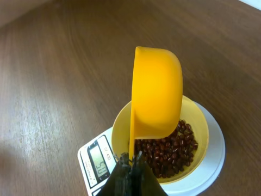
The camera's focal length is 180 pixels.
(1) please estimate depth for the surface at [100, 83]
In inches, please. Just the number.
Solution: 16.1
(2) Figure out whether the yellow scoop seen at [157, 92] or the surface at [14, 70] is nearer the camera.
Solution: yellow scoop seen at [157, 92]
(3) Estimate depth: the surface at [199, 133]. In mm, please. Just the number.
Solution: 225
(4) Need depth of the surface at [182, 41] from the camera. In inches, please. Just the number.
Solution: 16.0
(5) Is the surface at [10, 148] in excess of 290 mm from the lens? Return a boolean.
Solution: true
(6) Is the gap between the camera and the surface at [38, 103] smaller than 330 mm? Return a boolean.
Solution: false
